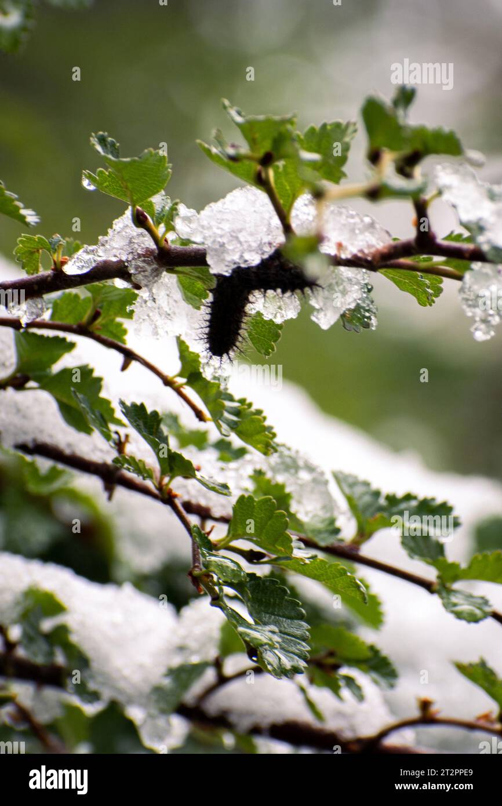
**How far should the jaws open to grab the clump of snow @ <233, 229>? Use a full sentence.**
The real-world width of the clump of snow @ <233, 229> is close to 1.9 centimetres.

**Determine the physical width of the black caterpillar @ <239, 297>. Use a full sentence.**
The true width of the black caterpillar @ <239, 297> is 0.7 centimetres.

**The black caterpillar @ <239, 297> is how far from the clump of snow @ <233, 229>? Use a full sentence.**
The clump of snow @ <233, 229> and the black caterpillar @ <239, 297> sit about 1.2 centimetres from each other.

